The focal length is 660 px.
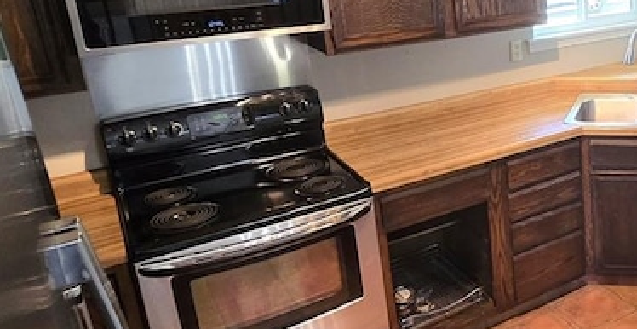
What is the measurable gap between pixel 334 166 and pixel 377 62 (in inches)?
25.3

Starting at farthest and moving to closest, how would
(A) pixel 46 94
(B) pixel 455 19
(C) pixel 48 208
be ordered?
(B) pixel 455 19, (A) pixel 46 94, (C) pixel 48 208

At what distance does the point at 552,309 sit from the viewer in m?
2.97

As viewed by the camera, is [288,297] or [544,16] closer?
[288,297]

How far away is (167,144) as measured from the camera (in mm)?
2598

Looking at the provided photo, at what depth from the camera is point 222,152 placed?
2.68 metres

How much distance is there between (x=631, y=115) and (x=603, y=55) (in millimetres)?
485

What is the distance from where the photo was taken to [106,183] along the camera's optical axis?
2.65 m

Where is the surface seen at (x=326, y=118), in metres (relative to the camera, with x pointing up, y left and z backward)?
(0.21, -0.04, -3.03)

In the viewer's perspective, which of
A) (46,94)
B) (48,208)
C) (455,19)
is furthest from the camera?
(455,19)

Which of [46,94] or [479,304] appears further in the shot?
[479,304]

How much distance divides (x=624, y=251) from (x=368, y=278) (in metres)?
1.35

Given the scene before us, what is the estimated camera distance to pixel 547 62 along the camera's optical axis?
11.2ft

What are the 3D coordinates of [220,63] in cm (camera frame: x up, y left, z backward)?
(40, 38, -272)

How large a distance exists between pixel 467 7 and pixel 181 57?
1187mm

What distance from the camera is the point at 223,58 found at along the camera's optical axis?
2719 millimetres

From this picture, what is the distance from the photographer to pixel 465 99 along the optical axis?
324 centimetres

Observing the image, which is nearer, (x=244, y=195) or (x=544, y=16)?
(x=244, y=195)

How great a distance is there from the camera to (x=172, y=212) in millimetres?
2357

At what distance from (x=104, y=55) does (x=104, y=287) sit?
1454 millimetres

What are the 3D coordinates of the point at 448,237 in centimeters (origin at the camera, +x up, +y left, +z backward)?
(-35, -62, -311)

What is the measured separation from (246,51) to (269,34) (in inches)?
13.8

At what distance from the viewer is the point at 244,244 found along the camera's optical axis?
2208 mm
